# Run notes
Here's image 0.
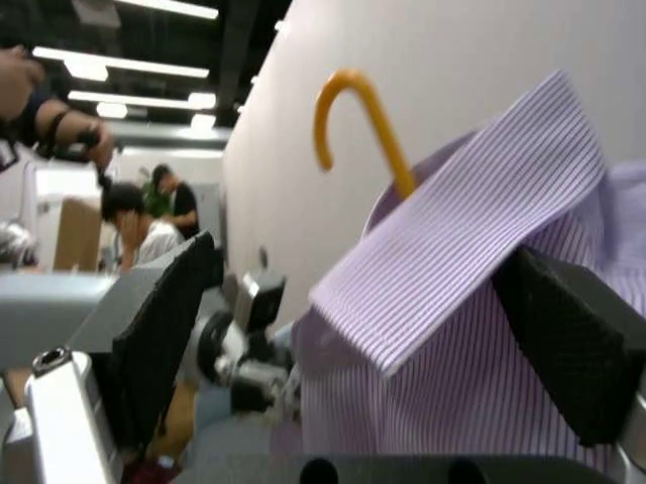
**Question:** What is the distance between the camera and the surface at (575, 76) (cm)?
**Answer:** 62.5

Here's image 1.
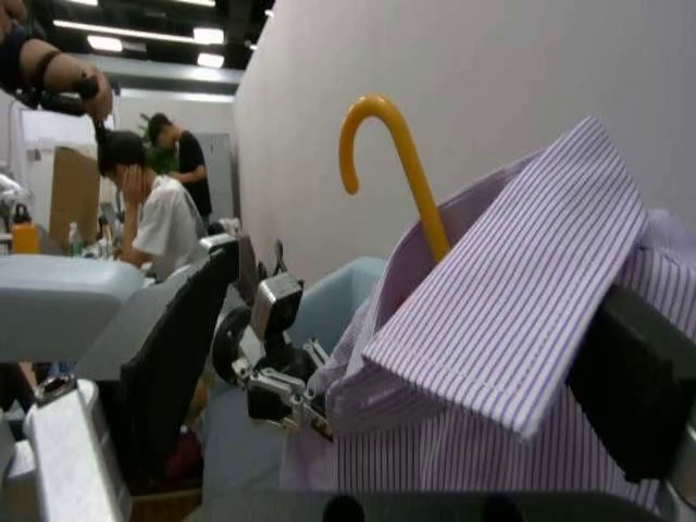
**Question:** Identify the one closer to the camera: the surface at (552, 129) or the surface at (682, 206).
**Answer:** surface at (682, 206)

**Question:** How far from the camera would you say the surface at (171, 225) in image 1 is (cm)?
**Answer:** 165.6

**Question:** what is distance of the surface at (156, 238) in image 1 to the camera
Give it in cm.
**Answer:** 160.5

